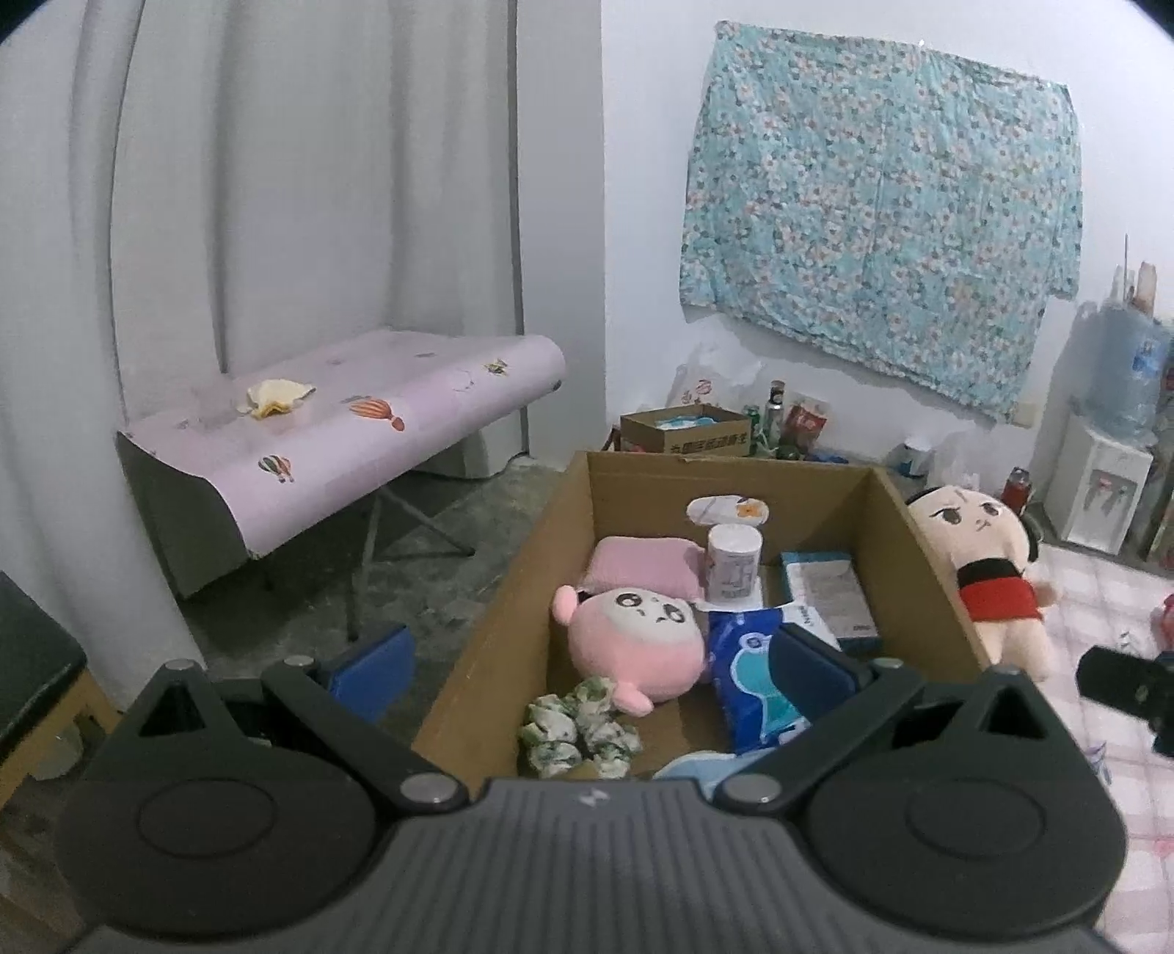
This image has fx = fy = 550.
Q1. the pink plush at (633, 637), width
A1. 8.9 cm

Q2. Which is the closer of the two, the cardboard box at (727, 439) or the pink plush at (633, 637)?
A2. The pink plush

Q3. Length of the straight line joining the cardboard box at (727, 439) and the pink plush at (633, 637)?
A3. 121.1 cm

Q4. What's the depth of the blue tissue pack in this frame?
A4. 31.9 cm

